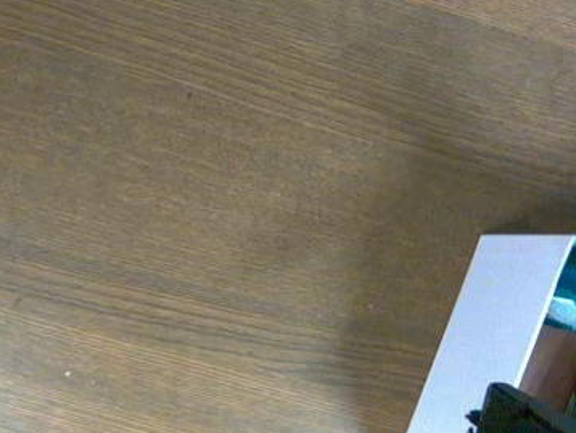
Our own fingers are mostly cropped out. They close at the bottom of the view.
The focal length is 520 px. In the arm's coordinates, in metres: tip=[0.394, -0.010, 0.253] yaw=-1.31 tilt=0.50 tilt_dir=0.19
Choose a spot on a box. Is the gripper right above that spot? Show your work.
Box: at (497, 346)
Where the gripper would land: (212, 295)
Gap right in the picture ~ 0.163 m
Gap up in the picture ~ -0.023 m
Picture right, in the arm's axes = (cos(yaw), sin(yaw)) = (cos(-1.31), sin(-1.31)) = (0.258, -0.966)
Picture up, in the arm's axes = (-sin(yaw), cos(yaw)) = (0.966, 0.258)
Move = gap right * picture right + gap up * picture up = 0.163 * (0.258, -0.966) + (-0.023) * (0.966, 0.258) = (0.020, -0.163) m
New position = tip + move = (0.394, -0.010) + (0.020, -0.163) = (0.414, -0.173) m
Distance to move = sqrt(0.020**2 + (-0.163)**2) = 0.164 m
Lined up (within 0.02 m)? 0.164 >= 0.02, so no
